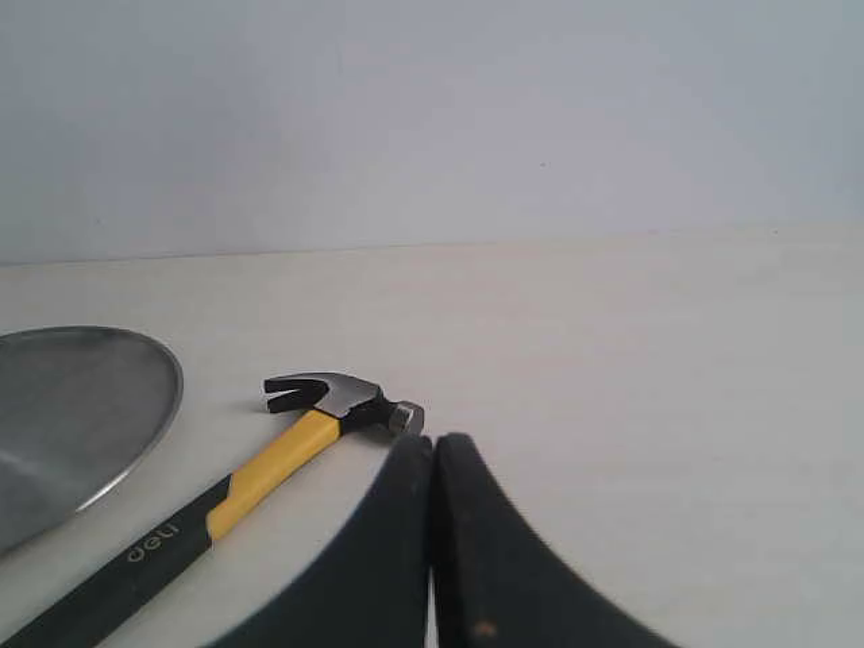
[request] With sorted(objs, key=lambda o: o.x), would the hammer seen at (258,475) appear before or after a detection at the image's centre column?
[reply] before
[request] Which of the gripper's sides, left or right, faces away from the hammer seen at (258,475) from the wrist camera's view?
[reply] right
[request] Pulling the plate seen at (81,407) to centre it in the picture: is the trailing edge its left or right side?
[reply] left
